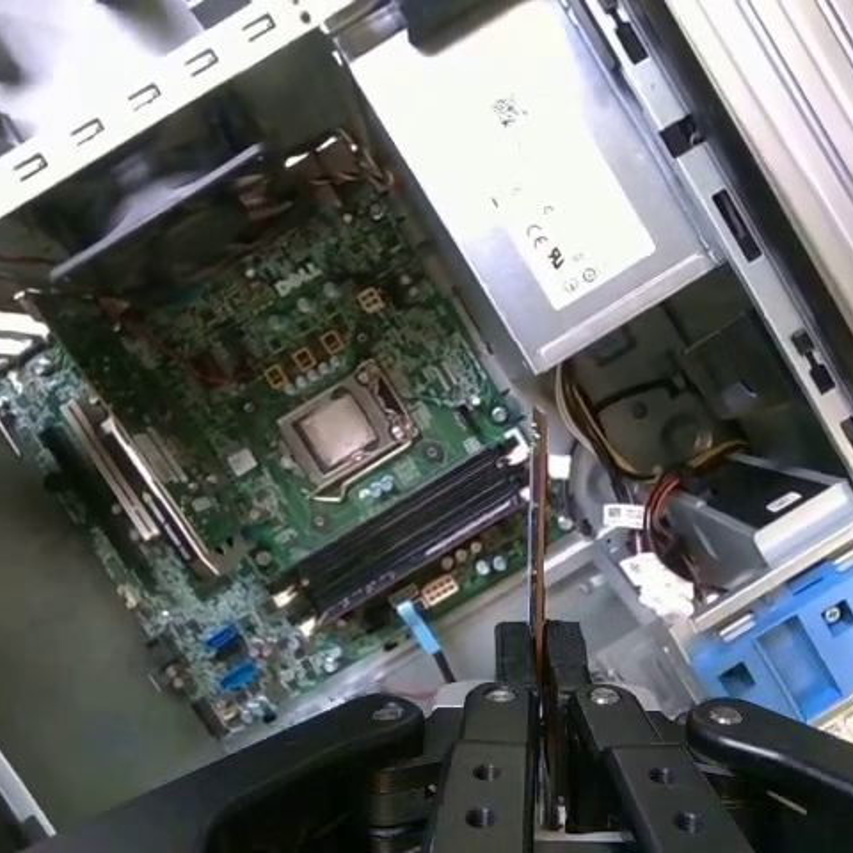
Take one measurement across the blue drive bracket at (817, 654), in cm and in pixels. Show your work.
True size ≈ 4.3 cm
Opposite edges: (780, 593), (843, 698)
Size in the image = sqrt((843 - 780)^2 + (698 - 593)^2) = 122 px
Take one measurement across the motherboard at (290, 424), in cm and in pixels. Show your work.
True size ≈ 24.4 cm
Opposite edges: (93, 544), (461, 321)
Size in the image = sqrt((461 - 93)^2 + (544 - 321)^2) = 430 px
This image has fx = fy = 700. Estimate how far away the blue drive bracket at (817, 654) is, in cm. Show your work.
Depth = focal length * true size / size in the image = 700 * 4.3 / 122 = 24.7 cm
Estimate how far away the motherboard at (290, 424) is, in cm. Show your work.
Depth = focal length * true size / size in the image = 700 * 24.4 / 430 = 39.7 cm
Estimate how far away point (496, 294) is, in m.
0.252
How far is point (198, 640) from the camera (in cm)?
40.0
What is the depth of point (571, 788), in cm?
11.3
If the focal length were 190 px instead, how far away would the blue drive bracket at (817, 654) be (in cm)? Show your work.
Depth = focal length * true size / size in the image = 190 * 4.3 / 122 = 6.7 cm
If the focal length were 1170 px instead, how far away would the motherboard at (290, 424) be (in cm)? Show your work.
Depth = focal length * true size / size in the image = 1170 * 24.4 / 430 = 66.4 cm
